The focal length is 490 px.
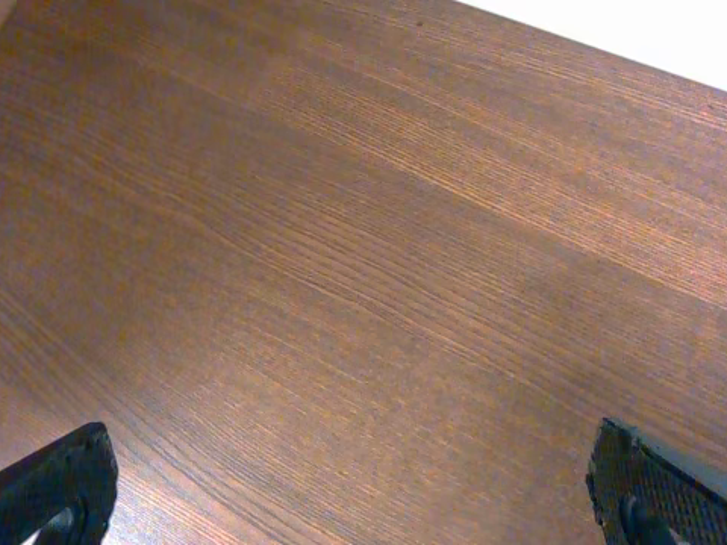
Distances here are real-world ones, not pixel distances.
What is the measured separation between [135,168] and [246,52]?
13.2 centimetres

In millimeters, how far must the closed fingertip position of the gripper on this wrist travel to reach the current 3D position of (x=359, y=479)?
255

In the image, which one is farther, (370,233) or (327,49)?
(327,49)

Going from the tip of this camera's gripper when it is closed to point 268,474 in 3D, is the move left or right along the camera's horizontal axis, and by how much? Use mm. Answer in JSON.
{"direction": "left", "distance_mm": 63}

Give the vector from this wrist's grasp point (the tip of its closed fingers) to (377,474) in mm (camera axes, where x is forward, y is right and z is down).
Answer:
(232, 12, 101)

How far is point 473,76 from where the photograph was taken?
0.377 meters

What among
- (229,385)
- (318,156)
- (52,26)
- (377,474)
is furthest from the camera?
(52,26)

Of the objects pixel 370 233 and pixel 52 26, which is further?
pixel 52 26

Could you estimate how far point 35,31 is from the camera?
0.437 m

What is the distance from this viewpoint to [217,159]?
38.9 cm

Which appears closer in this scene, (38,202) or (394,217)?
(394,217)

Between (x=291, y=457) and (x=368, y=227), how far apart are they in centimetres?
17.1

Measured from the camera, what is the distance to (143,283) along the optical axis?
375mm

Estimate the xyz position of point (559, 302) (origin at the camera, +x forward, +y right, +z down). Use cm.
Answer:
(33.6, 13.3, 2.0)

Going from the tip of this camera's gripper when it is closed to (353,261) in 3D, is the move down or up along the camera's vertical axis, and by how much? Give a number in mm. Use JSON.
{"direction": "up", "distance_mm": 42}

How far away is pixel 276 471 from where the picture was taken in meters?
0.335

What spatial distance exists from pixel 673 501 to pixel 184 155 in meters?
0.395

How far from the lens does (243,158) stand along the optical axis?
386mm

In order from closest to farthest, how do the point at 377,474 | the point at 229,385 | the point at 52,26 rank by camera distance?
the point at 377,474 < the point at 229,385 < the point at 52,26

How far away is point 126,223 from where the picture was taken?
0.387 m

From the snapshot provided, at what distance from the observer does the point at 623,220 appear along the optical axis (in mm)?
342

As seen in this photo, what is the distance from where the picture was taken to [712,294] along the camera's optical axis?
12.77 inches

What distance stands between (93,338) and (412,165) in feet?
0.904

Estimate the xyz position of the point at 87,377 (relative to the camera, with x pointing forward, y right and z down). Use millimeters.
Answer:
(365, -208, 79)

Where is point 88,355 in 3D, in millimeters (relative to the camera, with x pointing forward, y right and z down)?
(369, -209, 63)

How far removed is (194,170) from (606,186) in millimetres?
309

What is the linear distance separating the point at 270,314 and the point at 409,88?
0.203 m
